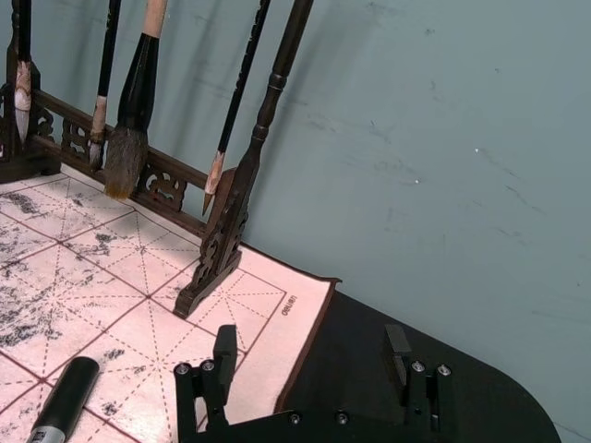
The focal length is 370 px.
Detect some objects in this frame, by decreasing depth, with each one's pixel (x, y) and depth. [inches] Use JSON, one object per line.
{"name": "wooden brush stand", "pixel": [163, 182], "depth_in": 13.0}
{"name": "calligraphy brush", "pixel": [22, 96], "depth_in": 12.9}
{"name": "calligraphy brush", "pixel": [96, 138], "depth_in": 12.7}
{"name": "white calligraphy practice mat", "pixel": [84, 271], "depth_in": 12.2}
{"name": "calligraphy brush", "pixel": [126, 153], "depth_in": 11.7}
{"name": "black marker", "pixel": [59, 415], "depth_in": 7.8}

